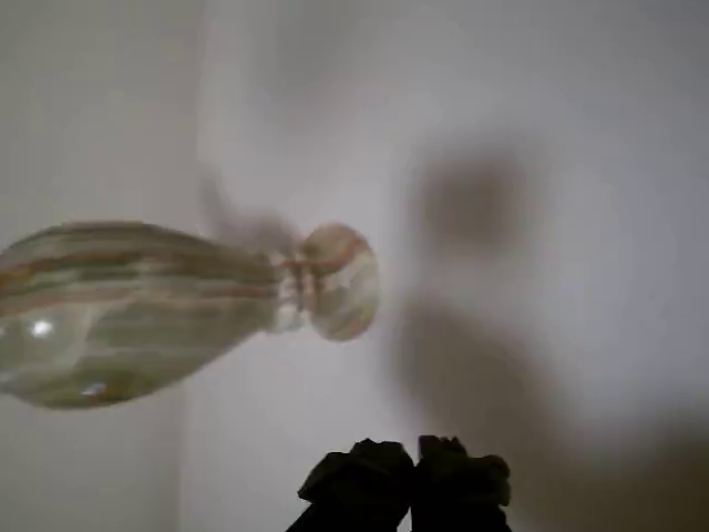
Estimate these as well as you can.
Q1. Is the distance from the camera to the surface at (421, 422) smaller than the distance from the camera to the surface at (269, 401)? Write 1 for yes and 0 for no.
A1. 1

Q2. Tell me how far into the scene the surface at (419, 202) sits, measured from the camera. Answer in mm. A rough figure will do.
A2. 152 millimetres

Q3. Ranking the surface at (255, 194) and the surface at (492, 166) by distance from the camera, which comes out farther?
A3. the surface at (255, 194)

